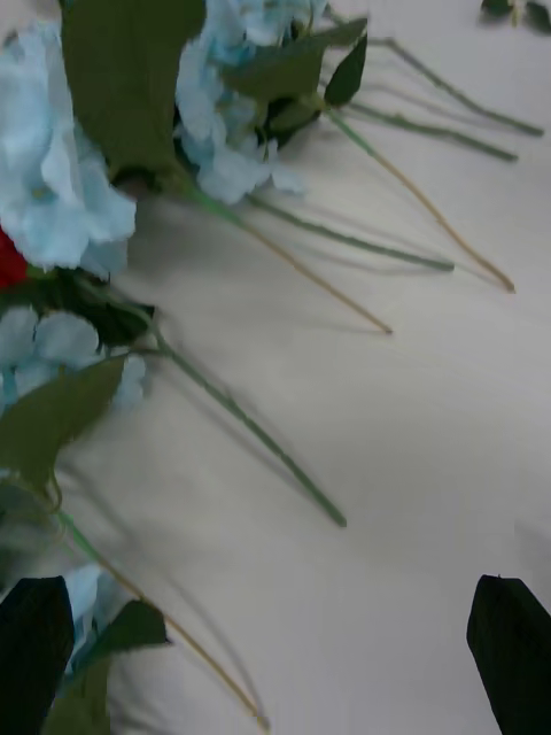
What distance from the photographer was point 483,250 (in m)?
0.372

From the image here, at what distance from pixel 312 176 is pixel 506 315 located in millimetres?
194

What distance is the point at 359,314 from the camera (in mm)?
342

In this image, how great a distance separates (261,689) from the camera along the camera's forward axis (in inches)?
10.41

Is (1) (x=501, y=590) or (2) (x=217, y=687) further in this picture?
(2) (x=217, y=687)

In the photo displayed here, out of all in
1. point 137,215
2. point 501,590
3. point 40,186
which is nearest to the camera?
point 501,590

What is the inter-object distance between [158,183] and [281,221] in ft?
0.331

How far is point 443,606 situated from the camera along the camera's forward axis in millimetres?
289

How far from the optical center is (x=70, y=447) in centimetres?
29.2

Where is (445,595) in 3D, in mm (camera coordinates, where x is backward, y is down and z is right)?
(-291, 148, 113)

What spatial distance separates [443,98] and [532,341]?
245 millimetres

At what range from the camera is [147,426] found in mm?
301

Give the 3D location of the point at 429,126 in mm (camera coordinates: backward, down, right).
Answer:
(-404, -219, 142)

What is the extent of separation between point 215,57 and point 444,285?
0.753ft

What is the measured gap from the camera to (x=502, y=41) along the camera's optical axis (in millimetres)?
447

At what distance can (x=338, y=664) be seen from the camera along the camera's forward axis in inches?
10.73

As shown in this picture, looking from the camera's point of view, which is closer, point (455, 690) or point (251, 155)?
point (455, 690)

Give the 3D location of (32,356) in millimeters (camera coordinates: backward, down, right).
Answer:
(-265, -7, -142)

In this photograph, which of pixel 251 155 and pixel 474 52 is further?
pixel 474 52

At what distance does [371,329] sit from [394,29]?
1.054 feet

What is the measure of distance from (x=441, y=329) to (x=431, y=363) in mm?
30

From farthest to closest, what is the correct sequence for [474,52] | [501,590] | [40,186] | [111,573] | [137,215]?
[474,52] > [137,215] > [111,573] > [40,186] > [501,590]

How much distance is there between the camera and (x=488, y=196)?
1.275 feet
